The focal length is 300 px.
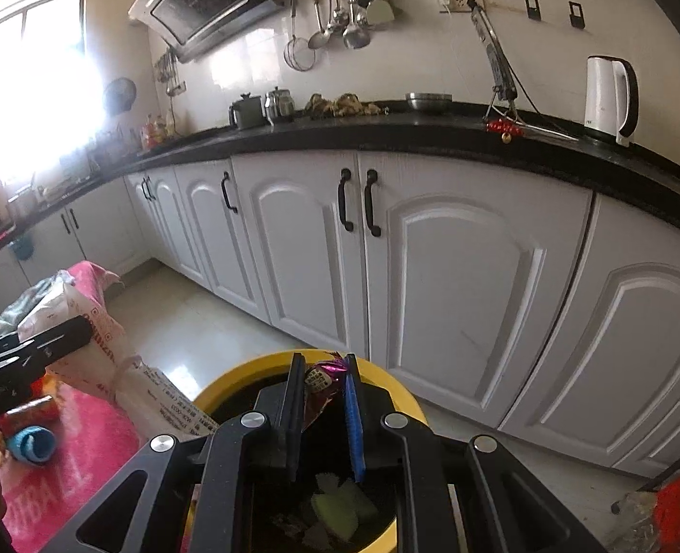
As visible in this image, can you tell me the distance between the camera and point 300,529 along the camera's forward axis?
0.997 feet

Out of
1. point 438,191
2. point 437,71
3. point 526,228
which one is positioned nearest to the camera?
point 526,228

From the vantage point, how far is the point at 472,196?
1.311 feet

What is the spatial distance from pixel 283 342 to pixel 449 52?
1.185 metres

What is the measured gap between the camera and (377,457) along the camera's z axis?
2.61 inches

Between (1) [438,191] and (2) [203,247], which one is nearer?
(1) [438,191]

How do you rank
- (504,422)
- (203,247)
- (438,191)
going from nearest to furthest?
1. (438,191)
2. (504,422)
3. (203,247)

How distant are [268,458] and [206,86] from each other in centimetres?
192.5

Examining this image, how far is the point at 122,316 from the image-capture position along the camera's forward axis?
1.312 m

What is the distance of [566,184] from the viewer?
11.61 inches

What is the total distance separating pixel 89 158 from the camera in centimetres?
140.4

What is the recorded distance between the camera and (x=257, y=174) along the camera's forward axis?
66.4 cm

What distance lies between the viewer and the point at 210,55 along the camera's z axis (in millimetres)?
1215

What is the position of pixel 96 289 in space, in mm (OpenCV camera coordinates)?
(-542, 21, 490)

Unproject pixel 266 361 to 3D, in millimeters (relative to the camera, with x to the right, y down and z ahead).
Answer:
(-90, 104, 344)

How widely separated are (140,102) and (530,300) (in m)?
2.597

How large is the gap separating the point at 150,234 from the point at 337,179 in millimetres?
1442

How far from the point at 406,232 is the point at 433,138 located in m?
0.180

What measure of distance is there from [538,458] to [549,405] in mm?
256

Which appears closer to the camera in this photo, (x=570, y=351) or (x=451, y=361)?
(x=570, y=351)

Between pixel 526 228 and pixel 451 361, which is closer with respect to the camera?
pixel 526 228

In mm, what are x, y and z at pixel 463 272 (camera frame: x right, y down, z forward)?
(212, -8, 476)

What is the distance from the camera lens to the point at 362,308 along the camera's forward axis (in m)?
0.682
